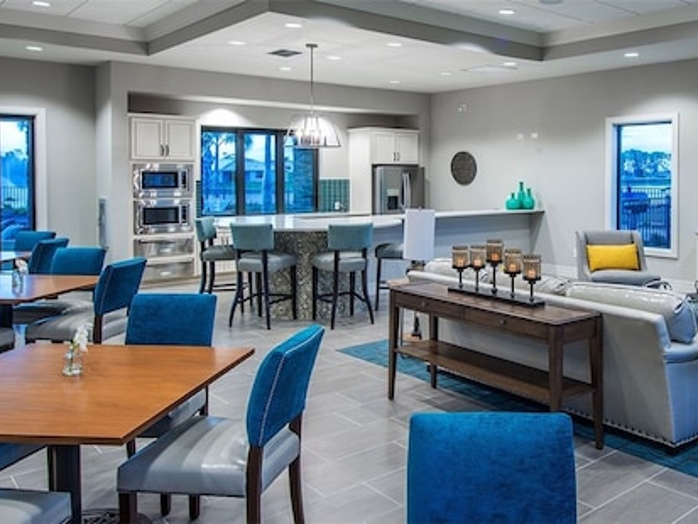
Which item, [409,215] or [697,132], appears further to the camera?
[697,132]

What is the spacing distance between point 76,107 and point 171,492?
25.5 feet

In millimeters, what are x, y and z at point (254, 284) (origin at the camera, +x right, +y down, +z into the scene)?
(-1047, 254, 8446)

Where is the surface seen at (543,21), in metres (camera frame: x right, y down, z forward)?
(1.99, -2.47, 7.62)

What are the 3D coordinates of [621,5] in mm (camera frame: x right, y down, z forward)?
(2543, -2394, 6913)

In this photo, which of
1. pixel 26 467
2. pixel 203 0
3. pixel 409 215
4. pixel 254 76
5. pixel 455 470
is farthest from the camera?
pixel 254 76

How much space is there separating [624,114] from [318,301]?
177 inches

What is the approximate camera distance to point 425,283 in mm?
5038

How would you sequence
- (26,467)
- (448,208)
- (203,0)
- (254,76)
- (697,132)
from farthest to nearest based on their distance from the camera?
1. (448,208)
2. (254,76)
3. (697,132)
4. (203,0)
5. (26,467)

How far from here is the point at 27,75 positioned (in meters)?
8.87

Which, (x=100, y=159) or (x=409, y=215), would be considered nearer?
(x=409, y=215)

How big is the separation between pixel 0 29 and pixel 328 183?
5.15 m

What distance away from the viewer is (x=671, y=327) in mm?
3629

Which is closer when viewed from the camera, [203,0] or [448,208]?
[203,0]

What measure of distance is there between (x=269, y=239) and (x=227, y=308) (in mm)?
1472

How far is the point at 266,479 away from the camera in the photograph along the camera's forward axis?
8.31 ft

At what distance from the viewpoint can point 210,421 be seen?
2.87 metres

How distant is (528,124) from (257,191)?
3954 mm

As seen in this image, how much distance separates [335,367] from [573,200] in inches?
214

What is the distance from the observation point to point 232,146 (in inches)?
422

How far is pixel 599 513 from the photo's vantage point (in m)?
3.09

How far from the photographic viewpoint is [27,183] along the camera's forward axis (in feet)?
30.1

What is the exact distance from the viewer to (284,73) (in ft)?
31.2
